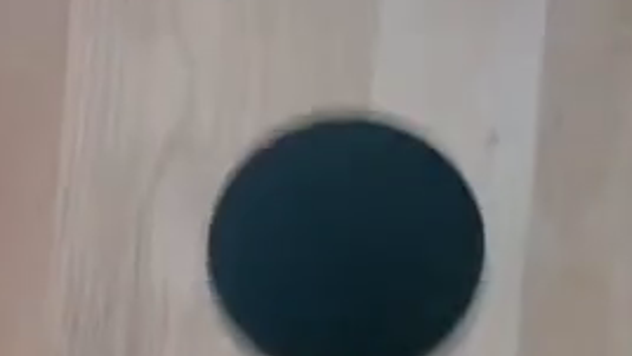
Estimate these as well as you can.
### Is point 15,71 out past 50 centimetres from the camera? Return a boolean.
false

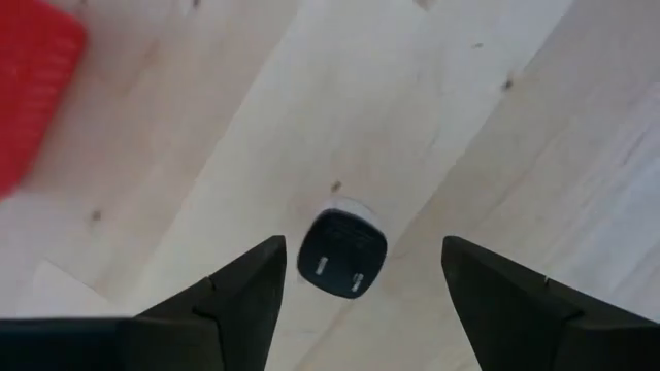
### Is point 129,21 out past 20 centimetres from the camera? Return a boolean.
false

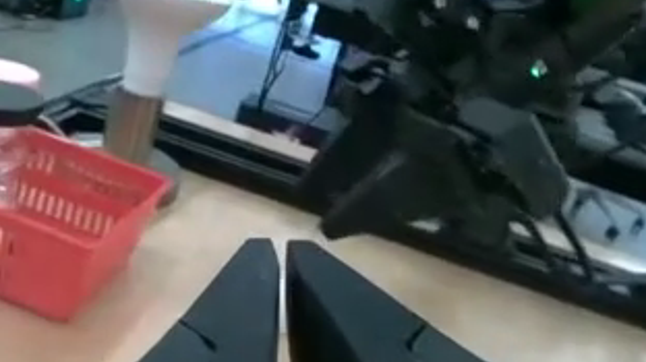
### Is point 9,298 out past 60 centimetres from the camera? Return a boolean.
false

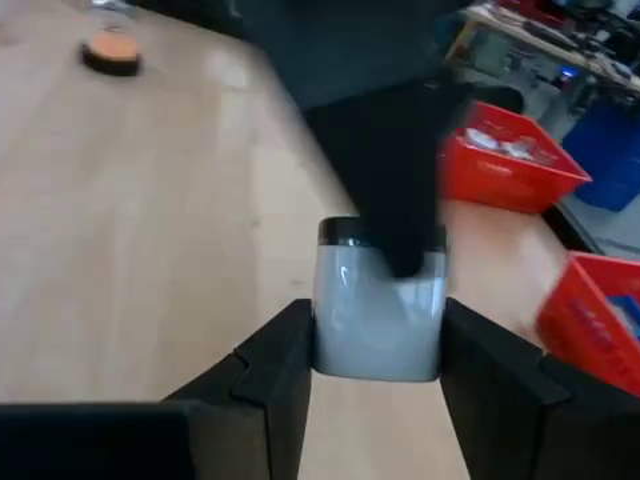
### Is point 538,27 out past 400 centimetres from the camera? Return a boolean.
false

